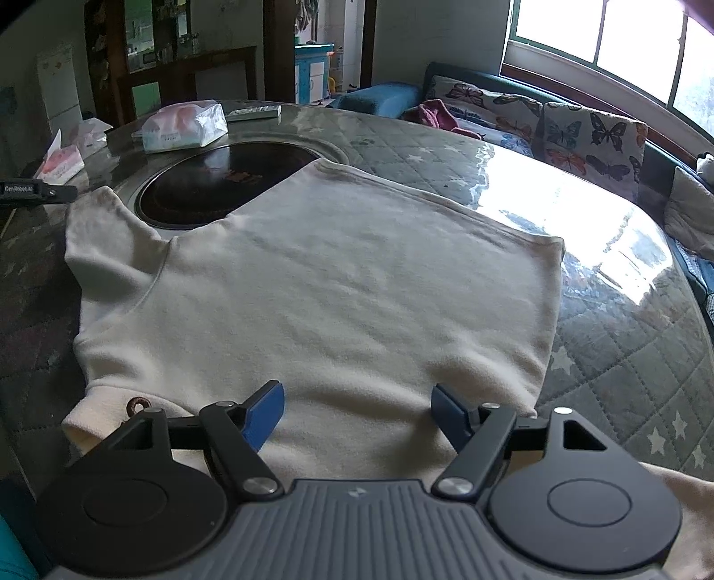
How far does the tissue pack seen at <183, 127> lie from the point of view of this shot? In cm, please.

39.4

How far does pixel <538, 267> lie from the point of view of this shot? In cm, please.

26.4

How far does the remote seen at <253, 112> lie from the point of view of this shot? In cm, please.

52.6

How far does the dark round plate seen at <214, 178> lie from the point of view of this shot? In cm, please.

35.9

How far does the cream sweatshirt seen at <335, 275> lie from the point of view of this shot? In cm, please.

23.6

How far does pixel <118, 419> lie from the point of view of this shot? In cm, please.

13.3

